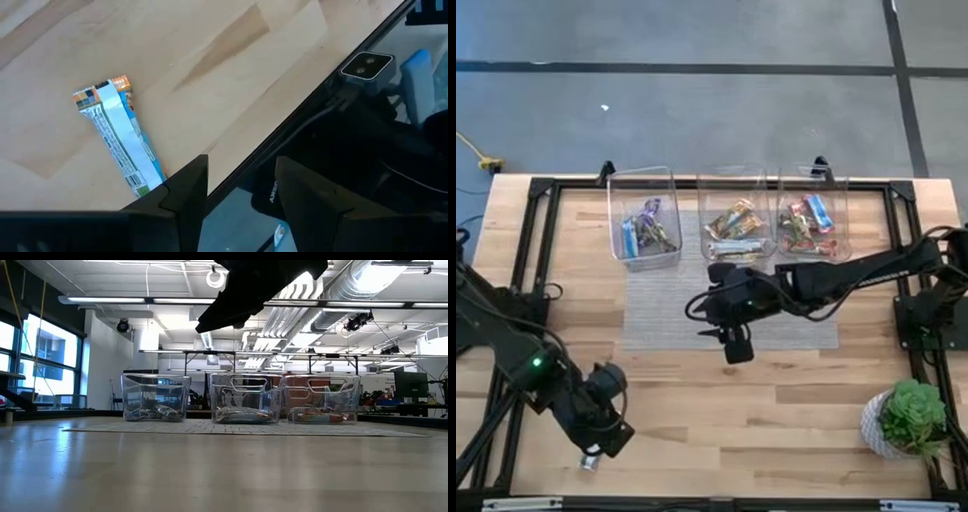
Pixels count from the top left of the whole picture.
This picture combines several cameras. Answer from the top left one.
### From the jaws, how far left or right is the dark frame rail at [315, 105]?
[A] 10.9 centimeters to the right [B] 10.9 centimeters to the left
[A]

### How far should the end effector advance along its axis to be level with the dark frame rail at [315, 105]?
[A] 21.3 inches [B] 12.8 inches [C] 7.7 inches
[C]

